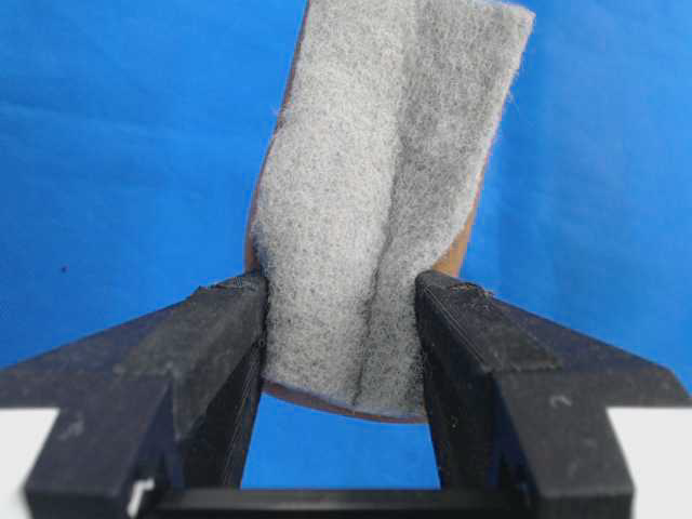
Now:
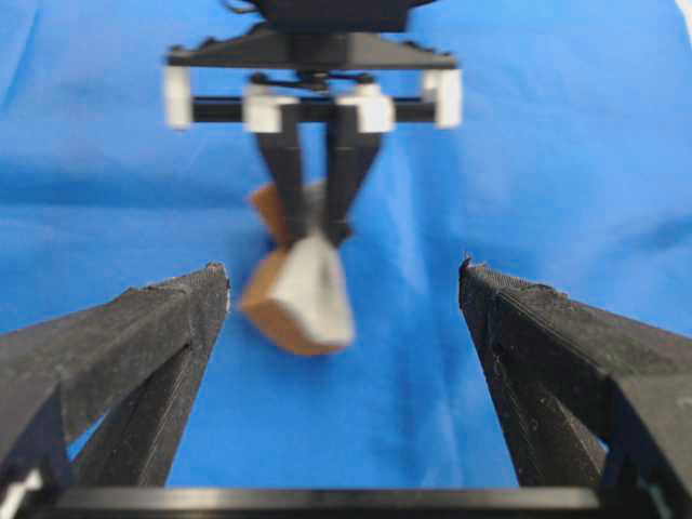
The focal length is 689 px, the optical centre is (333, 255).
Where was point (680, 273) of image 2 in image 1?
out of view
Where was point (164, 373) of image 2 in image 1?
on the gripper
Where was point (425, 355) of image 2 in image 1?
hidden
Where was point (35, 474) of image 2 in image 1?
on the gripper
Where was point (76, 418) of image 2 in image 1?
on the gripper
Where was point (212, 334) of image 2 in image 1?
on the gripper
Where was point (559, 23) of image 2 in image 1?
out of view
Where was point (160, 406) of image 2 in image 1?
on the gripper
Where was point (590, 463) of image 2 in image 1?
on the gripper
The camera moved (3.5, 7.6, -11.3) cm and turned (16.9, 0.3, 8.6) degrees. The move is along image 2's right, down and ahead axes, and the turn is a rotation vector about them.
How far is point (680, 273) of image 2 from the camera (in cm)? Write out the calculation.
In image 1: out of view, so can't triangulate
Depth ≈ 40.8 cm
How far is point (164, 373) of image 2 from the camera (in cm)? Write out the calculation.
In image 1: it moves with the camera, so can't triangulate
Depth ≈ 13.9 cm
